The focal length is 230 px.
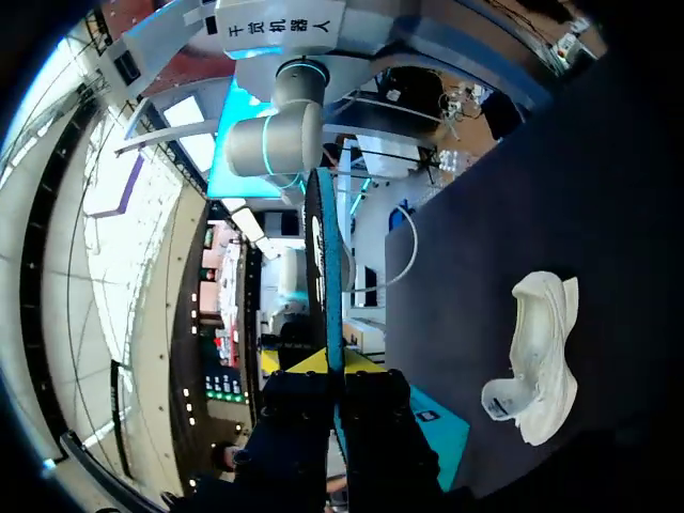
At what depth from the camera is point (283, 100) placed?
1.159 feet

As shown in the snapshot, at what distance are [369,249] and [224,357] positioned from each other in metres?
5.627

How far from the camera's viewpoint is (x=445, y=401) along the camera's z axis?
0.505 meters

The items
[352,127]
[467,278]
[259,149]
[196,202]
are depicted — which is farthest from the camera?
[196,202]

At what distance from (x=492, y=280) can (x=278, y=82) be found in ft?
2.076

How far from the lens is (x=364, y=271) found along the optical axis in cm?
360.3

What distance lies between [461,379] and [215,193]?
1542mm

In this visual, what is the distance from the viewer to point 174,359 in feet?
14.706

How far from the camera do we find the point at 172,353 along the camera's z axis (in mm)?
4439

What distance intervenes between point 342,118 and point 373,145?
0.425 m

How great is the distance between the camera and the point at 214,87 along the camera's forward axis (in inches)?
65.49

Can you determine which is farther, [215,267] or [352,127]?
[215,267]

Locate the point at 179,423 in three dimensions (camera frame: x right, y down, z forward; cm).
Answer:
(-450.0, 453.1, 384.4)

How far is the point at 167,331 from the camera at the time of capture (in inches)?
173.40

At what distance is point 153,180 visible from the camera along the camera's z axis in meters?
3.682

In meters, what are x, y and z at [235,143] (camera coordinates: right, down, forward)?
(-0.184, -0.209, 0.330)

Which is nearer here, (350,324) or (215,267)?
(350,324)

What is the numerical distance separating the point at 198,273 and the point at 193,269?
231 mm

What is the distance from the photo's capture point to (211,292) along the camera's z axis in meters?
5.891

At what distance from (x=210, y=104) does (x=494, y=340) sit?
3.223 m

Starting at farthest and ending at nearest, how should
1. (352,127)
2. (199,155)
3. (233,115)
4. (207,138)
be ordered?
(199,155), (207,138), (352,127), (233,115)

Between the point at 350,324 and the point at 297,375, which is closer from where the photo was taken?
the point at 297,375

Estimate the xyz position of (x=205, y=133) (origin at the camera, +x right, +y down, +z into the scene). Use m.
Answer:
(-1.231, -1.182, 1.558)
